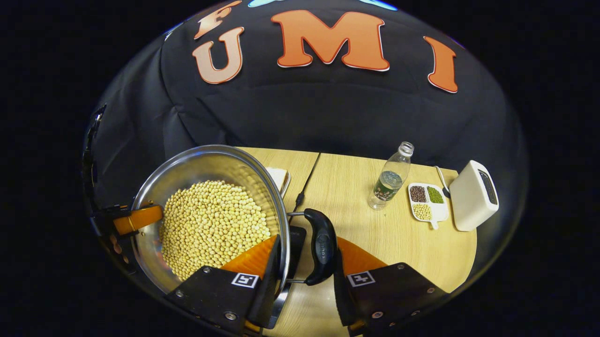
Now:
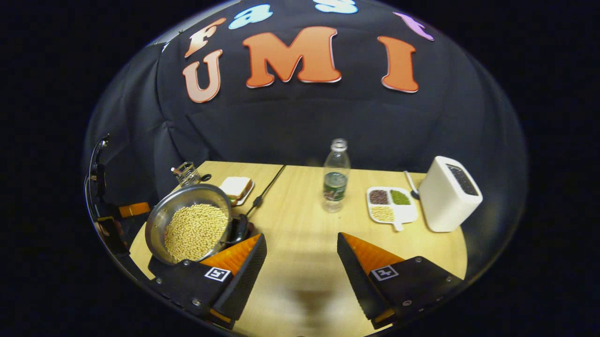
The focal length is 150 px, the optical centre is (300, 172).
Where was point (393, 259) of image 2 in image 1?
on the gripper
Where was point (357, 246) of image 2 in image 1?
on the gripper
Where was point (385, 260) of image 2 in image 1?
on the gripper
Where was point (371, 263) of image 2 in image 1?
on the gripper
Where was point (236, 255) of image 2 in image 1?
on the gripper
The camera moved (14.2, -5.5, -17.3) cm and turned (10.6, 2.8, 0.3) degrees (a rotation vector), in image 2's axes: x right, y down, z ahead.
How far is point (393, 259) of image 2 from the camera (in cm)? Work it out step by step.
Same point in image 1: it moves with the camera, so can't triangulate
Depth by eye ≈ 7.4 cm
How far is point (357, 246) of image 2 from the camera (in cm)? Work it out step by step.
Same point in image 1: it moves with the camera, so can't triangulate
Depth by eye ≈ 10.4 cm
